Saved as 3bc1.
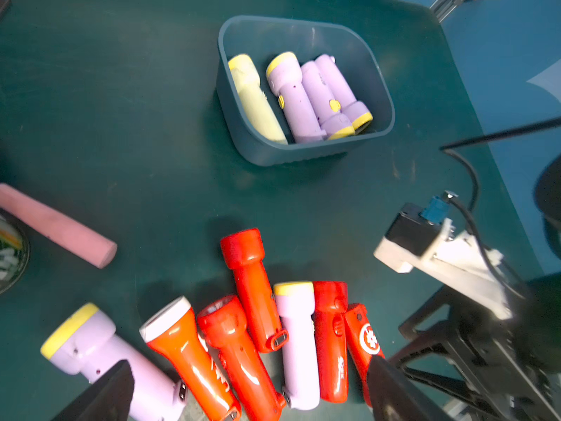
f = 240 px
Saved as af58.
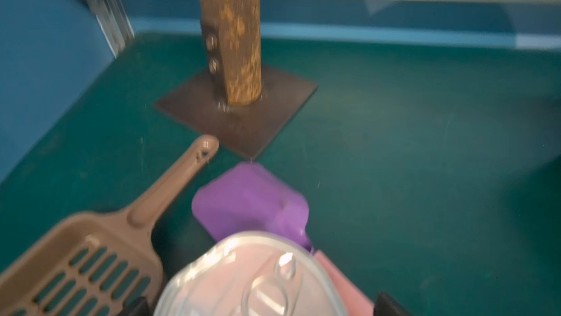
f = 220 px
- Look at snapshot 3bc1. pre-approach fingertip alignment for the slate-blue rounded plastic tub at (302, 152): 6 centimetres right, 3 centimetres up
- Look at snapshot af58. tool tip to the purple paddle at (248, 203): 7 centimetres
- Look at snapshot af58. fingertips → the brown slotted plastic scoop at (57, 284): 14 centimetres
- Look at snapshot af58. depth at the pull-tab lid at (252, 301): 9 centimetres
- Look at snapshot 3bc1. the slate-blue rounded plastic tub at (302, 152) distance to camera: 28 centimetres
